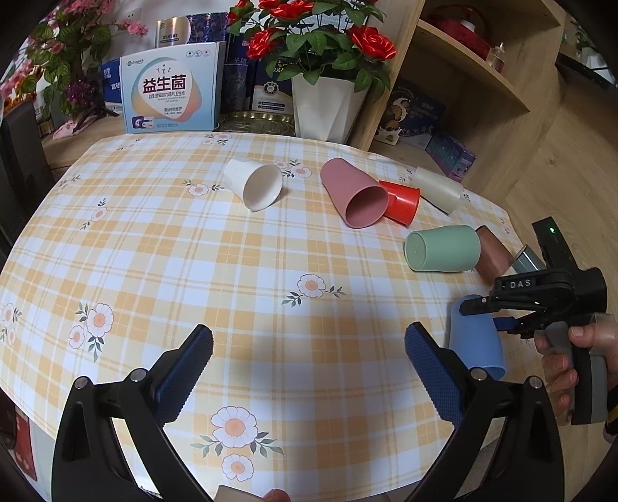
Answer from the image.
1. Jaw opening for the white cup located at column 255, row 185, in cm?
around 5.8 cm
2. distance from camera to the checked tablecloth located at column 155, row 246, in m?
around 0.239 m
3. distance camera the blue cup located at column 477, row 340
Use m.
around 0.195 m
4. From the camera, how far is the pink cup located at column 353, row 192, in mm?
around 283 mm
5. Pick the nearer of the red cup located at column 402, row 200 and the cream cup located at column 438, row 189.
the red cup
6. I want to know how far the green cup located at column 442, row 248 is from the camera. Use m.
around 0.272 m
